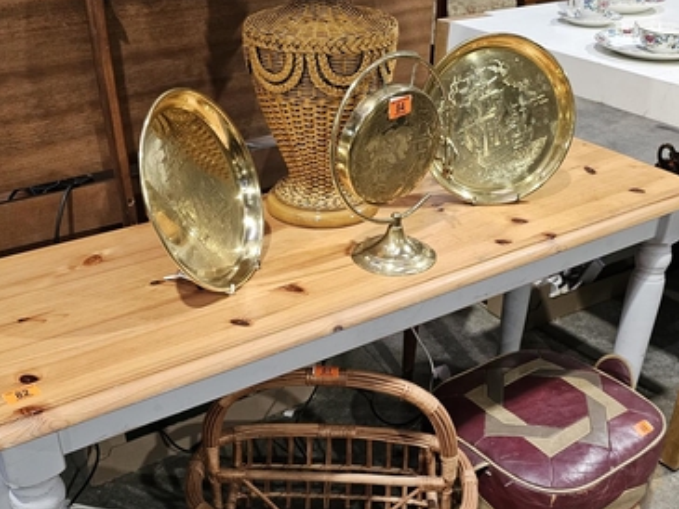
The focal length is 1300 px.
> Which is farther away in this picture, the spot at pixel (56, 378) or the spot at pixel (482, 418)?
spot at pixel (482, 418)
> Give me the range from the camera to the brass tray near (201, 190). Measure in feet. Roughly is fine. Leave out the unit.
6
> Along the viewing direction, how far away is the spot at pixel (343, 19) in feet? Roughly is fine. Leave out the unit.
6
> The spot at pixel (523, 370) is how far from the camera in feet? Roughly is fine. Leave out the unit.
7
> What's the 3D distance the spot at pixel (343, 19) to the brass tray near (201, 190) in feet? Roughly is fine. Leave out the unit.
1
> Please determine how far apart the spot at pixel (56, 378) and the spot at pixel (523, 370) are. Measure in feet. Roughly is fine. Leave out the unit.
3
